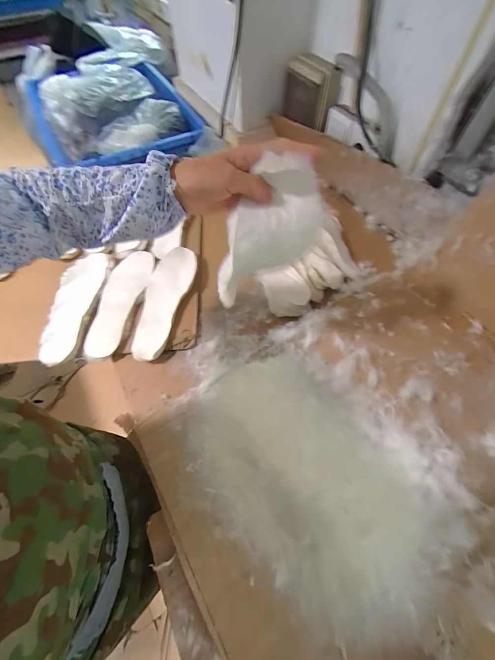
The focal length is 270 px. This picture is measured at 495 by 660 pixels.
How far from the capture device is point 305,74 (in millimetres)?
684

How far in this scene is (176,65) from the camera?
3.659 feet

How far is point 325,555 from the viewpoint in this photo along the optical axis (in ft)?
1.173

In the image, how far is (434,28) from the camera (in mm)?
557

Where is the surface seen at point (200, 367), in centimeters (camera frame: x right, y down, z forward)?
(-9.1, 7.2, 53.0)

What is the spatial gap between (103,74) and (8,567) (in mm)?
1411

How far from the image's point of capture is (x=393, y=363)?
17.84 inches

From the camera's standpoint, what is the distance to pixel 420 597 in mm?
339

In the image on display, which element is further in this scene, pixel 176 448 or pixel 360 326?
pixel 360 326

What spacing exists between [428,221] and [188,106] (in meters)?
0.868

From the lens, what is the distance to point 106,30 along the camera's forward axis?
48.21 inches

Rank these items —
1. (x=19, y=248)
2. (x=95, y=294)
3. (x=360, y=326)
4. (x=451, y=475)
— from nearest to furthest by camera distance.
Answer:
1. (x=19, y=248)
2. (x=451, y=475)
3. (x=360, y=326)
4. (x=95, y=294)

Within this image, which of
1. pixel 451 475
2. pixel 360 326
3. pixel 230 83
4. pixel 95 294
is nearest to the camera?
pixel 451 475

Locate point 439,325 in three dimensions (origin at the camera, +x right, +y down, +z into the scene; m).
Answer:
(0.347, -0.008, 0.495)

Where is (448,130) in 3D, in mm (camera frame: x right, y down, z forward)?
(389, -385, 528)

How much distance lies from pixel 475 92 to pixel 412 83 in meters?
0.285

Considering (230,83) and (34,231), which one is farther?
(230,83)

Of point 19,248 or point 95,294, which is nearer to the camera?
point 19,248

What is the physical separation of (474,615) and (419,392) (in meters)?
0.263

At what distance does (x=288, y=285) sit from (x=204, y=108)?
28.76 inches

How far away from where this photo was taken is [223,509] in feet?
1.263

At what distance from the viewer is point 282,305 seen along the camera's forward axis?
554 millimetres

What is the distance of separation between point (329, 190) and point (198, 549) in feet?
2.797
